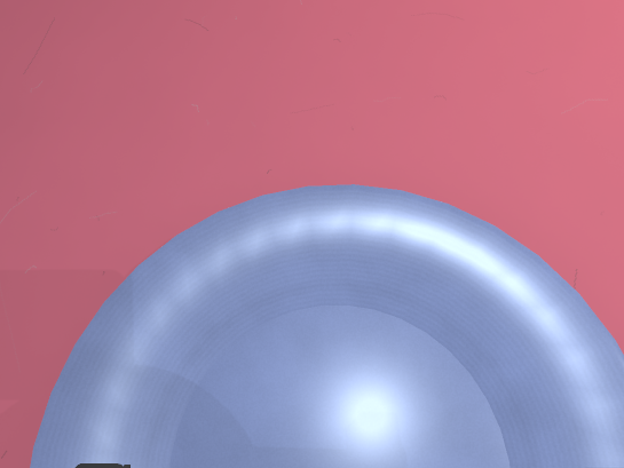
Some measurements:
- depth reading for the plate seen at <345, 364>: 205 mm
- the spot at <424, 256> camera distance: 206 mm
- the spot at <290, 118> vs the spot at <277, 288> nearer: the spot at <277, 288>
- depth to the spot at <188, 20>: 278 mm
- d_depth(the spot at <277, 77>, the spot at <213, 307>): 45 mm
